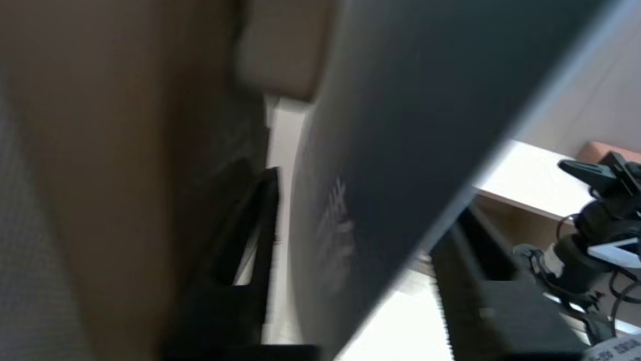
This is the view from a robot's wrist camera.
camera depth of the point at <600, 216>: 21 in
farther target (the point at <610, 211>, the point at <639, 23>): The point at <639, 23>
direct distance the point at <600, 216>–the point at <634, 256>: 3 in
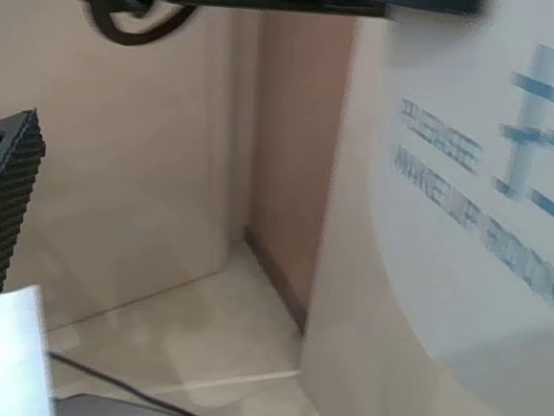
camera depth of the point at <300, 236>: 40 in
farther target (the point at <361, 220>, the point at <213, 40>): The point at <213, 40>
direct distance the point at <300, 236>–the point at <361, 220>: 12 in
